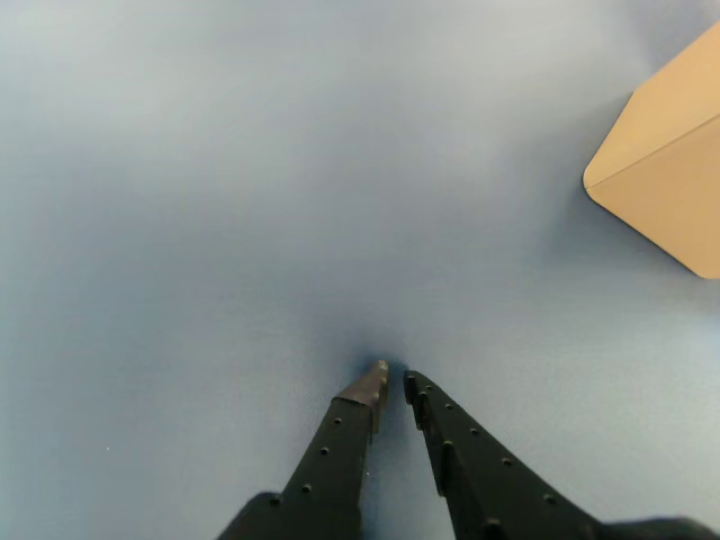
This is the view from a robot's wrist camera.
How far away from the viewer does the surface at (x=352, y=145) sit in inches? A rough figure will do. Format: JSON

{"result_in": 5}

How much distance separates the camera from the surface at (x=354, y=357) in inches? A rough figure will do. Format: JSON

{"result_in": 5}

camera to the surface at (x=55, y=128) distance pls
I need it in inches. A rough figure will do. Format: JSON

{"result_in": 5}

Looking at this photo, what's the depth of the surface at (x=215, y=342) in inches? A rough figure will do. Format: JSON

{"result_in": 5}

